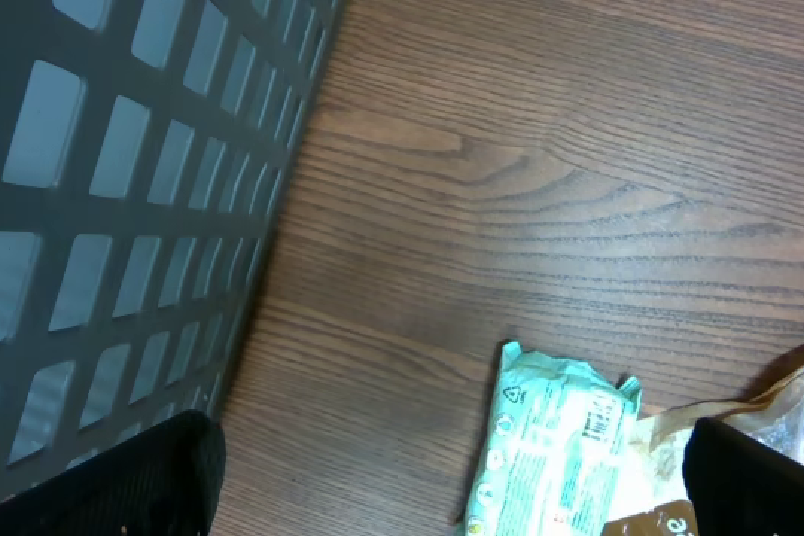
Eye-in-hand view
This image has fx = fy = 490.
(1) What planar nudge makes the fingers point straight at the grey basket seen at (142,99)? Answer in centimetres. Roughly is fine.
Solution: left 8 and up 6
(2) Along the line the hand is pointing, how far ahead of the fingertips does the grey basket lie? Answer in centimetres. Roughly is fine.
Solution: 7
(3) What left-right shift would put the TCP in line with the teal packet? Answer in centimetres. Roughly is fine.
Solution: right 6
